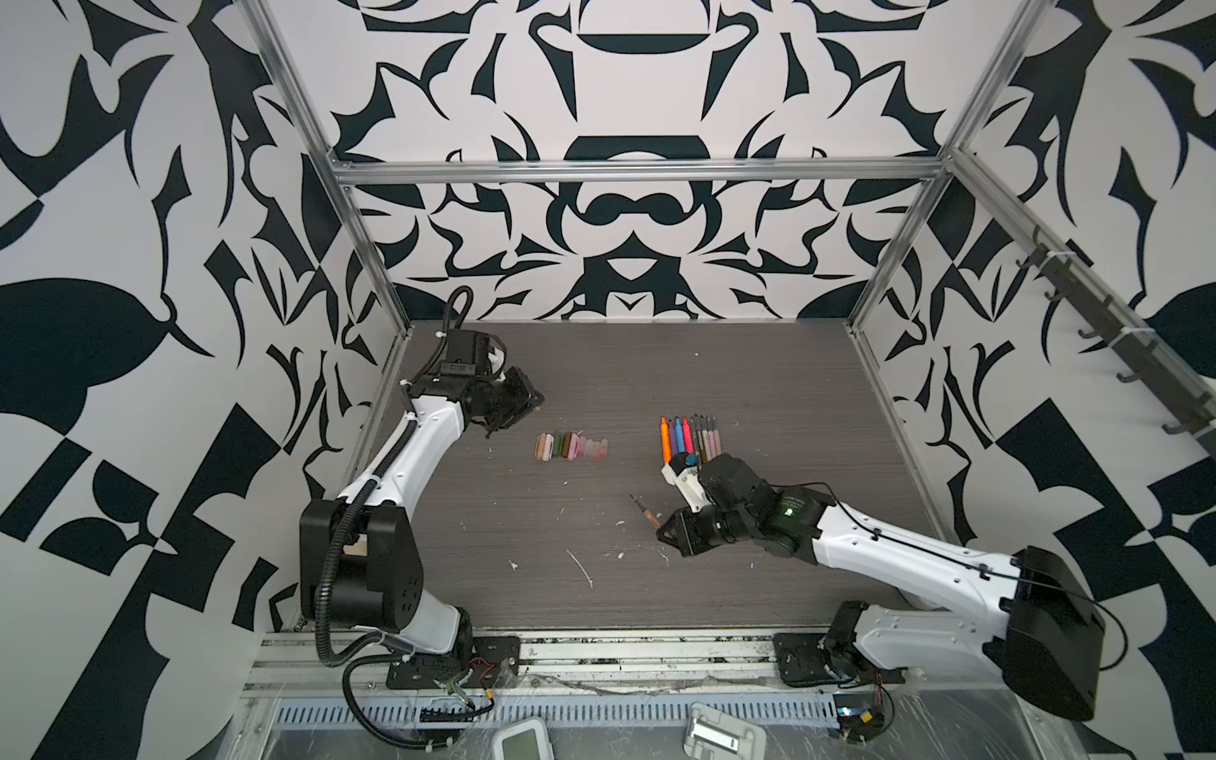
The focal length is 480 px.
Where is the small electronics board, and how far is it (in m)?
(861, 717), 0.710 m
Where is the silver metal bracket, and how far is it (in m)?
(712, 733), 0.678 m
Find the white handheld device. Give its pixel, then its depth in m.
(529, 740), 0.653 m
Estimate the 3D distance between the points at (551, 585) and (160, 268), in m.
0.720
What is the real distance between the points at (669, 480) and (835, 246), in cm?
72.9
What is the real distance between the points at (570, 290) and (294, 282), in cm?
58.1
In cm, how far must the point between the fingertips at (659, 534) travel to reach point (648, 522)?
2.6
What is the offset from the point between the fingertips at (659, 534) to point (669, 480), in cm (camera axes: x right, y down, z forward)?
1.2, -9.7, -3.5
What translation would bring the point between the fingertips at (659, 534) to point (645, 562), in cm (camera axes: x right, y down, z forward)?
-1.8, 7.6, 7.6
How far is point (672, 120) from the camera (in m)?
0.892
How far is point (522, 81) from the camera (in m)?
0.840
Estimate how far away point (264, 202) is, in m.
0.787
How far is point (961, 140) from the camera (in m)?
0.893
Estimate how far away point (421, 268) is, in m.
1.145
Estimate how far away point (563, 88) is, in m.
0.850
